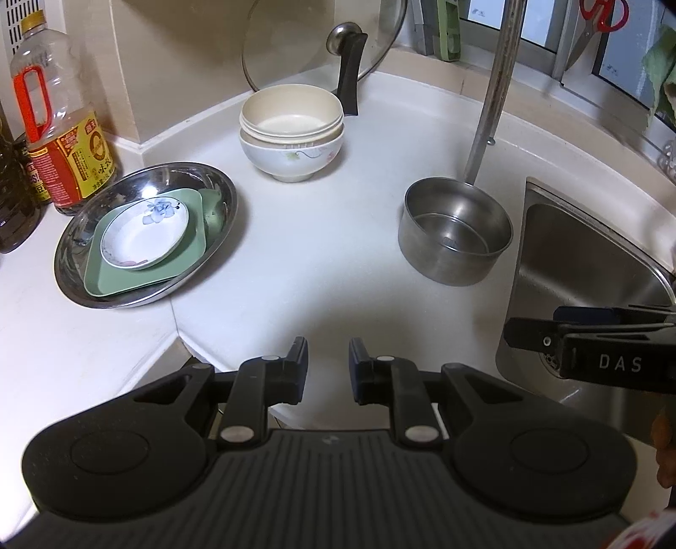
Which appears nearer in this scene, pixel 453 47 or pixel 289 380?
pixel 289 380

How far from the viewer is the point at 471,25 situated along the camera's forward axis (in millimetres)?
502

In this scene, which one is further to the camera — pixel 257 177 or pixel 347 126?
pixel 347 126

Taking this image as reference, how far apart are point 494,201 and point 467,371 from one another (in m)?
0.267

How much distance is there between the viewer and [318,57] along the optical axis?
54.4cm

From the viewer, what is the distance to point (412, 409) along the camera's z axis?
0.231 feet

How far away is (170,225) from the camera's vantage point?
0.306m

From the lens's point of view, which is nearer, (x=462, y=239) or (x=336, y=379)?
(x=336, y=379)

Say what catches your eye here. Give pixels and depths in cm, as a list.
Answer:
- cream bowl [292, 108]: 37.7 cm
- white floral bowl [292, 158]: 31.8 cm
- steel pot [454, 230]: 33.8 cm
- small white flowered dish [144, 237]: 30.0 cm
- steel plate [211, 186]: 32.2 cm
- green square plate [123, 279]: 26.4 cm

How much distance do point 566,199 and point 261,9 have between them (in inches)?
23.57

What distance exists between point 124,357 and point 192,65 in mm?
373

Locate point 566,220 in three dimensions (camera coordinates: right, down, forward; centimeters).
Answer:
(41.7, -8.6, 43.9)

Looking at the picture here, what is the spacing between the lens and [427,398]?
0.075 metres

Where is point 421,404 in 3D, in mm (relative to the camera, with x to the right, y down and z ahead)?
(23, 34, 72)

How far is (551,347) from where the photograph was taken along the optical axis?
0.143 meters

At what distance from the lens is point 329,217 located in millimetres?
339

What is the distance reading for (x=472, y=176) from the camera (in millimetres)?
340

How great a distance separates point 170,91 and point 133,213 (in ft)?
0.573
